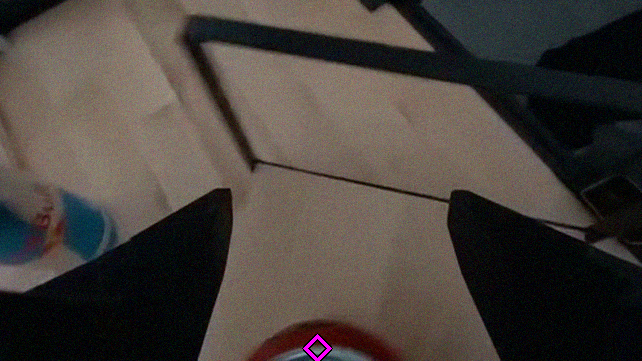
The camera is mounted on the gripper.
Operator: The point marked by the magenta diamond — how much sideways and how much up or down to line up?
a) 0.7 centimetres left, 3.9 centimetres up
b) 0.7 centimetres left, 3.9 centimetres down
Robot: b
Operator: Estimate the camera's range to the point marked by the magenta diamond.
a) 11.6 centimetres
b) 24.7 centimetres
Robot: a
